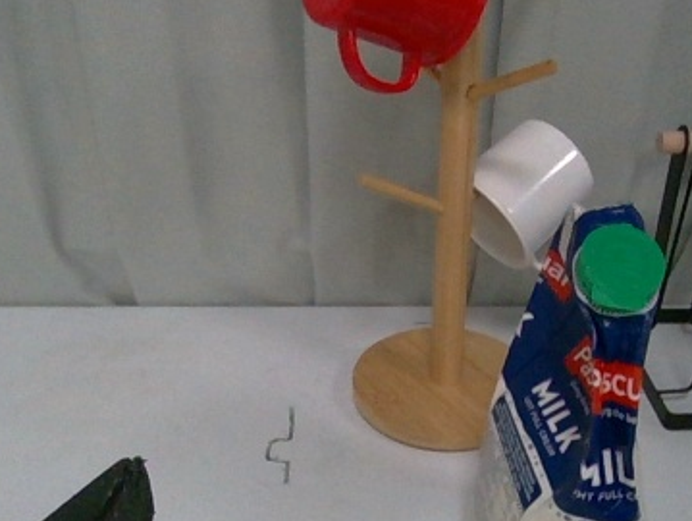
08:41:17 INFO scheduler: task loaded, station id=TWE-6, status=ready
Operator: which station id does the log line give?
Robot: TWE-6
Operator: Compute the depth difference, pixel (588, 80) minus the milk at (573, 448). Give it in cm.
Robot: 21.5 centimetres.
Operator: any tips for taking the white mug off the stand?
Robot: steady the stand, slide it off gently
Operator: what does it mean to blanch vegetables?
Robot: boil briefly, then chill in ice water
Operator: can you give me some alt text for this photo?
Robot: a wooden mug tree holding a red mug and a white mug, next to a milk container with a green cap on a white surface.
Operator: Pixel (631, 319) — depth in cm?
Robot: 27.4 centimetres.
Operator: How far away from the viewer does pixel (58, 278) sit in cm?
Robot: 61.8 centimetres.
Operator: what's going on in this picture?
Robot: there's a wooden stand with two mugs hanging from it on a white table, with a blue and white milk container in front and a pale grey curtain behind.
